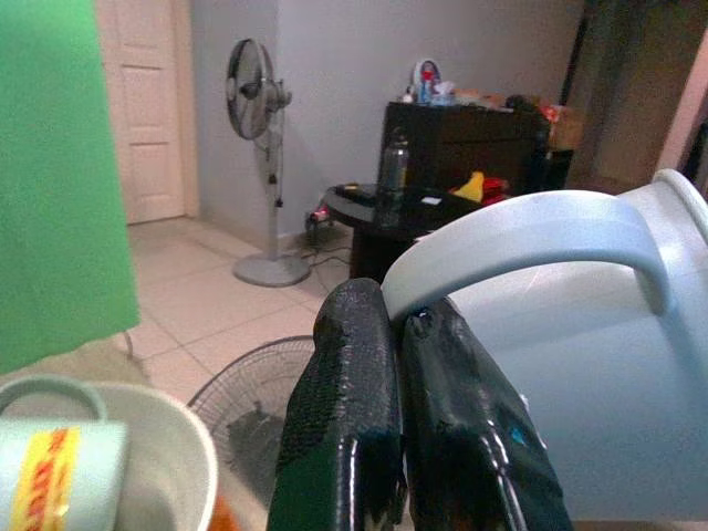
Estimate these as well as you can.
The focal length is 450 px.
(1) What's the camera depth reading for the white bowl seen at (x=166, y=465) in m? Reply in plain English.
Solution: 0.266 m from the camera.
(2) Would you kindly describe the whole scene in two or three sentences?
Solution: In the foreground, black gripper jaws grasp the handle of a light-coloured mug, while a pale green mug with a yellow and red label sits in a white container at the lower left. Behind them are a wire fan grille, a bright green panel and a light tiled floor. Farther back, a standing fan is near a white door and a grey wall, beside a dark round table with a bottle on it and a dark cabinet topped with assorted items.
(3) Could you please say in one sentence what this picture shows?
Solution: A black gripper holds a pale mug by its handle in a tiled room, with a white container holding another mug nearby and a standing fan and dark furniture in the background.
